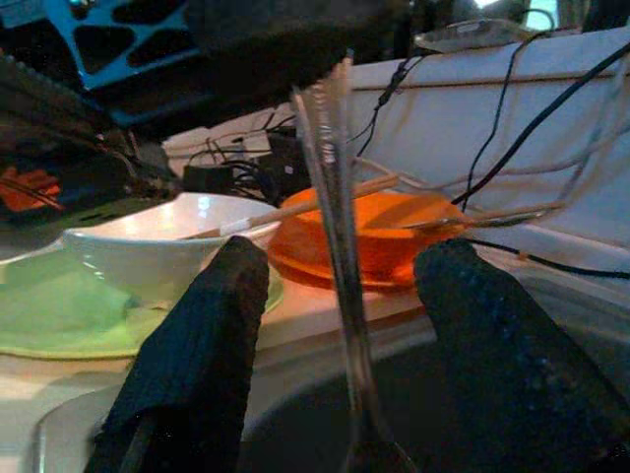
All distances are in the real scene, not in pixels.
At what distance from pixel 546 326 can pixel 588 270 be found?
41.0cm

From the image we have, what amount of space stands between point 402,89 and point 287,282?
1.333 ft

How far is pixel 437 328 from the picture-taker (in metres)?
0.095

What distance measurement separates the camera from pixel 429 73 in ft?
1.788

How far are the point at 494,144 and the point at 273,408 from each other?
0.401 metres

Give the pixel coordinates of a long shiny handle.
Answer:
(335,226)

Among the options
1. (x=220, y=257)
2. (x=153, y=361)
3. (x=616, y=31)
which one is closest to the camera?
(x=153, y=361)

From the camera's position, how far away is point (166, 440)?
0.182 feet

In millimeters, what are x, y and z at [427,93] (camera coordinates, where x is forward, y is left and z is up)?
(575, -166, 201)

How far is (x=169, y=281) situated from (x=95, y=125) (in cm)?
19.6

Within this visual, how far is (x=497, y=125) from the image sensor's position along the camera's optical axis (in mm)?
470

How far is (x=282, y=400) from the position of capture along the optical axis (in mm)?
221

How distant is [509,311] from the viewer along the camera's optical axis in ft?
0.222

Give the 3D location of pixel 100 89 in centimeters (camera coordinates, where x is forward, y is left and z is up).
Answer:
(6.9, 3.7, 2.5)

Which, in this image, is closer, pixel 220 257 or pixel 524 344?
pixel 524 344

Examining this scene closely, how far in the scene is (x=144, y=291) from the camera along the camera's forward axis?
25.9 cm

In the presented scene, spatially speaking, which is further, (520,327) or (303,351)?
(303,351)

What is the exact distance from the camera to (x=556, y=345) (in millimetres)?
61
